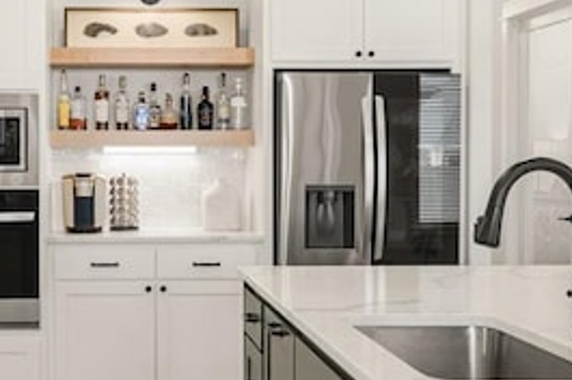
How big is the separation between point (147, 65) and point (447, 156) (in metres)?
1.61

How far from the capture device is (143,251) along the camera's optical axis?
4.22 metres

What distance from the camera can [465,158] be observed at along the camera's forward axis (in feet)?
14.7

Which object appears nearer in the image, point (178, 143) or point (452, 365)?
point (452, 365)

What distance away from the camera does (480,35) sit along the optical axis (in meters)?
4.58

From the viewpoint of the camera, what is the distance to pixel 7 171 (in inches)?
160

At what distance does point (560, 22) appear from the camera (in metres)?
6.15

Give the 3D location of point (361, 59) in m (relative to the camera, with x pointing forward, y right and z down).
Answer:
(4.44, 0.37, -0.66)

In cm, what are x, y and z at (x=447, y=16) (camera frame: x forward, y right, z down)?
(453, 80, -88)

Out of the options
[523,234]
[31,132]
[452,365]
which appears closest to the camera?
[452,365]

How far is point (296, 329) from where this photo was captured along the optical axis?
6.90 feet

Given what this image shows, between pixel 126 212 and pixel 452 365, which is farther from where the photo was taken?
pixel 126 212

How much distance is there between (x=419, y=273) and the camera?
9.14ft

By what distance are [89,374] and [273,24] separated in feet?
6.51

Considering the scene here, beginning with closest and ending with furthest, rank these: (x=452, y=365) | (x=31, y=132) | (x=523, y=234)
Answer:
(x=452, y=365) < (x=31, y=132) < (x=523, y=234)

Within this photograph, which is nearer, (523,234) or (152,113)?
(152,113)

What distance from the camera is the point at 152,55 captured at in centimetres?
448

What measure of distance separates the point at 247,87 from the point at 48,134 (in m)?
1.14

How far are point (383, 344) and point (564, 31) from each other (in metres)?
4.57

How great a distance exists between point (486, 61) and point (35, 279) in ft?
8.24

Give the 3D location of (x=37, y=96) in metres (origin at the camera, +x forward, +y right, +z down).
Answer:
(4.11, -1.22, -0.47)

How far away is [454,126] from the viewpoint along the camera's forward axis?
14.6 feet

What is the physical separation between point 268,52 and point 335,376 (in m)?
2.81
